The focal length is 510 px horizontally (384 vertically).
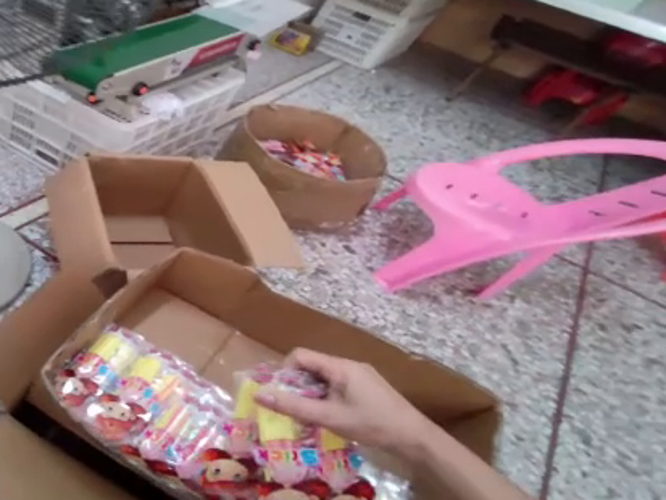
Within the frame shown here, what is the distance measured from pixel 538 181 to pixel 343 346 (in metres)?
1.899

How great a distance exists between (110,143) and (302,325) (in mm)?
664

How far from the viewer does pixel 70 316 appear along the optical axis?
624mm

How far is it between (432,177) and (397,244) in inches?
13.32

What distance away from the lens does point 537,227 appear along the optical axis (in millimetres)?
1451

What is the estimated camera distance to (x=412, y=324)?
1.429 metres

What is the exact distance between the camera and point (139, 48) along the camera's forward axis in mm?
1108

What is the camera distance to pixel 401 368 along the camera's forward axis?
745mm

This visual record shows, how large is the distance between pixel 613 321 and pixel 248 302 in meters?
1.417

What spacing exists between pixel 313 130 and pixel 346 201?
333 mm

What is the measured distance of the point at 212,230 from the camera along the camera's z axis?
119.5 centimetres

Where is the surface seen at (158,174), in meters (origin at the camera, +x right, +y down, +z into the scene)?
(-0.362, -0.223, 1.086)

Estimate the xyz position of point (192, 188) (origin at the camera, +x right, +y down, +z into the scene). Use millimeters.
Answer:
(-304, -190, 1158)

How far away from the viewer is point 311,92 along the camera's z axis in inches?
85.44

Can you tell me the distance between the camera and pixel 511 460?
1266 mm

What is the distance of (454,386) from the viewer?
0.741 metres

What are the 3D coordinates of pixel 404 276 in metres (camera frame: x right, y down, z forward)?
(0.159, 0.085, 1.500)
